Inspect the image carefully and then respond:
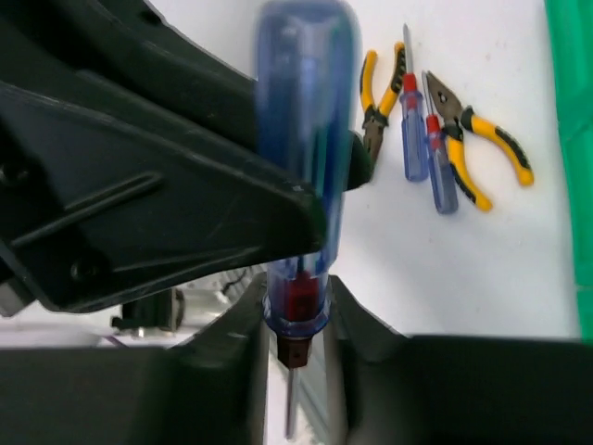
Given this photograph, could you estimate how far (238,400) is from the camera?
0.070 m

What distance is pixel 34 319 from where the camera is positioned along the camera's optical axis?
381 millimetres

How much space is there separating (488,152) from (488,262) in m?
0.100

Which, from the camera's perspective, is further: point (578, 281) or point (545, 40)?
point (545, 40)

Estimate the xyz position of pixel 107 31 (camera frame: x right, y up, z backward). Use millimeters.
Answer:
(-51, 51, -95)

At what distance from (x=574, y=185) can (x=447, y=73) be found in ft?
0.600

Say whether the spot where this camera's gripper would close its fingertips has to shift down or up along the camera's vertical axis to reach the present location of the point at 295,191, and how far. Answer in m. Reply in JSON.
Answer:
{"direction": "up", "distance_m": 0.030}

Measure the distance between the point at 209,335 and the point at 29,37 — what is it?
0.082 meters

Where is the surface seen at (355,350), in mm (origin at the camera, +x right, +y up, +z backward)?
(11, -25, -72)

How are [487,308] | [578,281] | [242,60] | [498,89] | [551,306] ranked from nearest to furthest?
[578,281]
[551,306]
[487,308]
[498,89]
[242,60]

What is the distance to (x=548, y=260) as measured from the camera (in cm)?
28.2

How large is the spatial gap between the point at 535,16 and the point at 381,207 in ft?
0.725

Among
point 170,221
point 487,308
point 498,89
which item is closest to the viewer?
point 170,221

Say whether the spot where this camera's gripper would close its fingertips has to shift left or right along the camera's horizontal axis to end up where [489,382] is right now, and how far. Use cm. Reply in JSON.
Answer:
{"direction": "right", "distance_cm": 1.9}

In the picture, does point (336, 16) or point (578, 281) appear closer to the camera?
point (336, 16)

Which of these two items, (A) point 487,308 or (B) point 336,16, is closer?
(B) point 336,16

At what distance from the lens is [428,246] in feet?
1.161

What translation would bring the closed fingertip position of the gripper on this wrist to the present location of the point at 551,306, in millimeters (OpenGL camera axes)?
(193, -39, -126)

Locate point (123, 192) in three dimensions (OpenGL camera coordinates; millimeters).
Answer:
(-43, 8, -88)

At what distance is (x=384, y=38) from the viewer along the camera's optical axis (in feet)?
1.446

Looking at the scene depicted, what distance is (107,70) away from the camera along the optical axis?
9.6 centimetres

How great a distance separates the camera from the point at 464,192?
0.328 m

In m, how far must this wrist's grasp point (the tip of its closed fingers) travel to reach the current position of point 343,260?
0.281

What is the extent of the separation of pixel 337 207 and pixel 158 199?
4.4 cm

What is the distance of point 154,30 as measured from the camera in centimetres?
10.5

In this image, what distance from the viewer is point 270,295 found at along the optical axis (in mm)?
109
